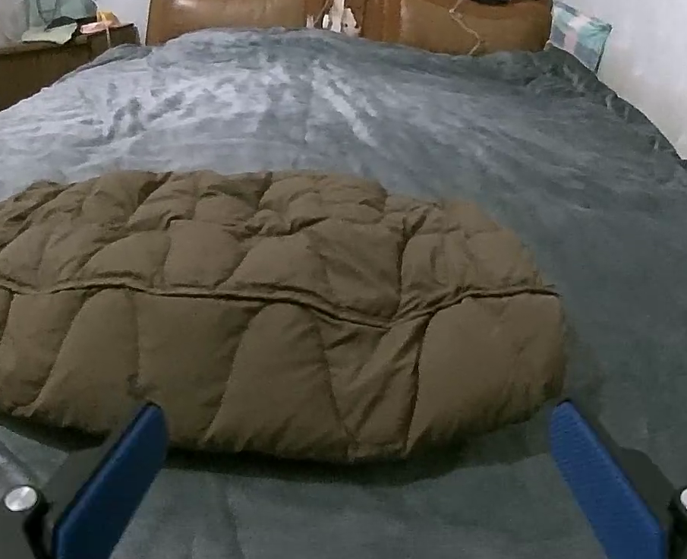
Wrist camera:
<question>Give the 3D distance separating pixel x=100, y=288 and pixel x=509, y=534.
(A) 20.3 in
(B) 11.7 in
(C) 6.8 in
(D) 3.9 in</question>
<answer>(B) 11.7 in</answer>
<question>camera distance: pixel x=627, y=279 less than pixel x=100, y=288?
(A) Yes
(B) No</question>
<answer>(B) No</answer>
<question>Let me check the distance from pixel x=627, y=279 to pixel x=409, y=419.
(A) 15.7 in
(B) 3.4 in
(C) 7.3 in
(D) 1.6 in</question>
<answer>(A) 15.7 in</answer>
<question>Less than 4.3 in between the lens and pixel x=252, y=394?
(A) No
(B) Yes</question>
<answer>(A) No</answer>
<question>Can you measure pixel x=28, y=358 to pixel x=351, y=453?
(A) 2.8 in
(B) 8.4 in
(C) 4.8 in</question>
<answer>(B) 8.4 in</answer>
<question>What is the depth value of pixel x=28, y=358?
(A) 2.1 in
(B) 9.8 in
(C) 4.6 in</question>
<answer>(B) 9.8 in</answer>
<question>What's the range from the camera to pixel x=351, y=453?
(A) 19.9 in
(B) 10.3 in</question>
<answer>(B) 10.3 in</answer>
